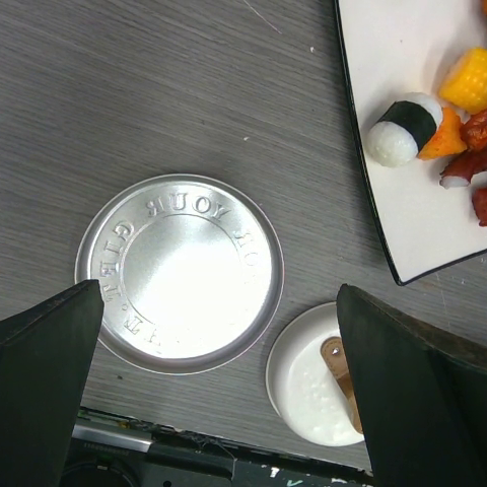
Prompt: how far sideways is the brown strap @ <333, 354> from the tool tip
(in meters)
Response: 0.077 m to the right, more or less.

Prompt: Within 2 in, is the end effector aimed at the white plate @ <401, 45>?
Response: No

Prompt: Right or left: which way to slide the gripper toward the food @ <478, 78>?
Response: Looks like right.

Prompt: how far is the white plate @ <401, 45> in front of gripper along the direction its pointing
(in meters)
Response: 0.184 m in the pointing direction.

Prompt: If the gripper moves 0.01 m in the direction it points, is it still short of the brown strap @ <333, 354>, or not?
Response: Yes

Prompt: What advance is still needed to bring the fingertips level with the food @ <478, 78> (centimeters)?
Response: Estimated 15.1 cm.

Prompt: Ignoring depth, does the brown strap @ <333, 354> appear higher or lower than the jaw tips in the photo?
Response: In the photo, the brown strap @ <333, 354> appears lower than the jaw tips.

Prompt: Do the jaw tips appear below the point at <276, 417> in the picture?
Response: No.

